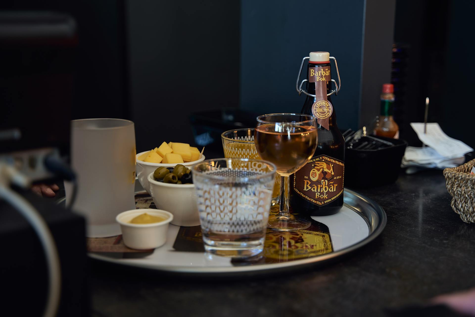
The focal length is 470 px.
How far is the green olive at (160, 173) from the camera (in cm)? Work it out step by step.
Endpoints: (154, 180), (167, 168)
True size ≈ 3.2 cm
Apparent size = √((167 - 154)² + (180 - 168)²) = 18 px
Depth = focal length · true size / apparent size = 470 · 3.2 / 18 = 83.6 cm
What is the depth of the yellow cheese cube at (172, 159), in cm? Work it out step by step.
Endpoints: (161, 161), (183, 161)
True size ≈ 4.4 cm
Apparent size = 183 - 161 = 22 px
Depth = focal length · true size / apparent size = 470 · 4.4 / 22 = 94.0 cm
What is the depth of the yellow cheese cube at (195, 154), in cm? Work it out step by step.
Endpoints: (192, 146), (192, 161)
True size ≈ 3.1 cm
Apparent size = 161 - 146 = 15 px
Depth = focal length · true size / apparent size = 470 · 3.1 / 15 = 97.1 cm
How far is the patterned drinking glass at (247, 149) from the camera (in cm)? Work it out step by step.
Endpoints: (232, 129), (274, 205)
True size ≈ 17.3 cm
Apparent size = √((274 - 232)² + (205 - 129)²) = 87 px
Depth = focal length · true size / apparent size = 470 · 17.3 / 87 = 93.5 cm
